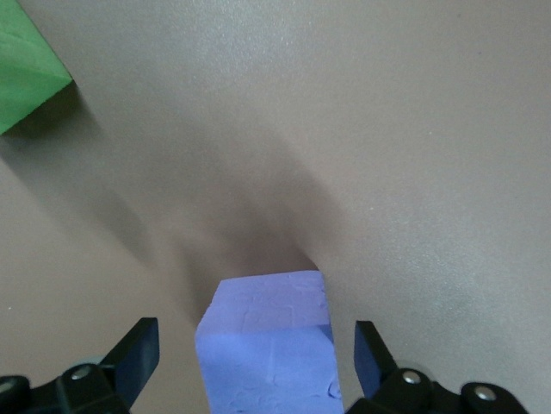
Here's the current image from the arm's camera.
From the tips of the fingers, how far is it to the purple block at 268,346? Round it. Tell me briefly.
roughly 3 cm

